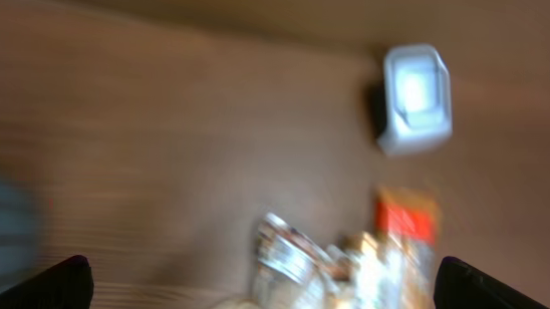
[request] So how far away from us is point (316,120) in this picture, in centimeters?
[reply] 51.1 cm
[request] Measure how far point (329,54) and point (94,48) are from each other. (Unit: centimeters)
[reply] 36.5 cm
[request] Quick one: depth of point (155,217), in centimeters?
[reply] 42.8 cm
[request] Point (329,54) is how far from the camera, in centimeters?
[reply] 54.6 cm
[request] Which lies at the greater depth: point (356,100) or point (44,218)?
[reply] point (356,100)
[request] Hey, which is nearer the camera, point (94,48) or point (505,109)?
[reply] point (94,48)
